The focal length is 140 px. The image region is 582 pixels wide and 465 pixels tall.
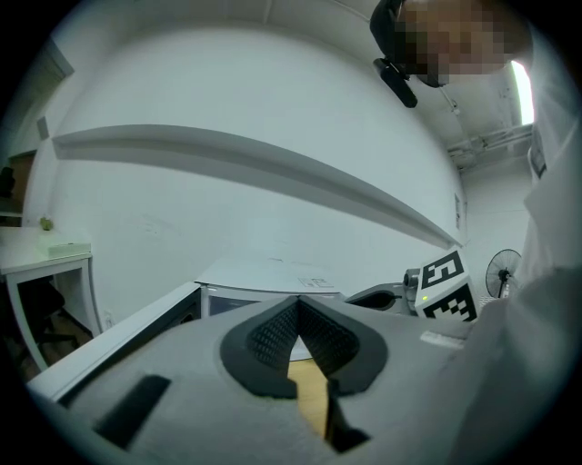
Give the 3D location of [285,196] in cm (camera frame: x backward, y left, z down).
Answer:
(-73.8, 3.8, -19.3)

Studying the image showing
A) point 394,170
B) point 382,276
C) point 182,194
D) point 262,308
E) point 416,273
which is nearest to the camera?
point 262,308

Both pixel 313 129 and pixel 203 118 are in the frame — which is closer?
pixel 203 118

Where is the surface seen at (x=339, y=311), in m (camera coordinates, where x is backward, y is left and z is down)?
(-0.079, -0.030, 0.052)

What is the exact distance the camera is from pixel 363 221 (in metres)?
0.897

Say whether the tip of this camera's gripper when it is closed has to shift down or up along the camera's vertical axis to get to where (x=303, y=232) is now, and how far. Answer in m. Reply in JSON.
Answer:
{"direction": "up", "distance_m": 0.051}

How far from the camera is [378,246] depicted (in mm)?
942

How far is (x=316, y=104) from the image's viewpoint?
0.626 meters

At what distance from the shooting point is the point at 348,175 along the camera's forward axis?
69.0 centimetres

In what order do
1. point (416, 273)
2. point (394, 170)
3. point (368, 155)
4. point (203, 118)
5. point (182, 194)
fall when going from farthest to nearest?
1. point (394, 170)
2. point (368, 155)
3. point (182, 194)
4. point (203, 118)
5. point (416, 273)

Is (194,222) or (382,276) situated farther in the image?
(382,276)

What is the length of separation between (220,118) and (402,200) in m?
1.206

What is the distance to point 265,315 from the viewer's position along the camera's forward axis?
0.077m

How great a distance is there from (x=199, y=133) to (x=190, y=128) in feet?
0.171

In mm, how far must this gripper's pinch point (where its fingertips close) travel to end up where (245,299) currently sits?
234

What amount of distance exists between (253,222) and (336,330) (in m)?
0.667

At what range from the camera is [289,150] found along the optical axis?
0.577 m

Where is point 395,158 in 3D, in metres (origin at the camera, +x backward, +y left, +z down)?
(-0.818, -0.768, -0.552)

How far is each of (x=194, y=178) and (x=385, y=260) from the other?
139.9cm

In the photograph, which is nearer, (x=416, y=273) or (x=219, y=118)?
(x=416, y=273)

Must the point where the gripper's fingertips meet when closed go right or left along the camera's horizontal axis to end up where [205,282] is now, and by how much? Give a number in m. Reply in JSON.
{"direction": "left", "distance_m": 0.195}

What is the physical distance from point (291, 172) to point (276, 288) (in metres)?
0.649

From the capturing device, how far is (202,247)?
1.993 feet

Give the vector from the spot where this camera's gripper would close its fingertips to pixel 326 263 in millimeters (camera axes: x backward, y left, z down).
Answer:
(-693, -192, 141)

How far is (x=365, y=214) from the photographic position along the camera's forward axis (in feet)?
2.970

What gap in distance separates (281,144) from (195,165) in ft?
1.530

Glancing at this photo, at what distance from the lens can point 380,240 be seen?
0.950 m
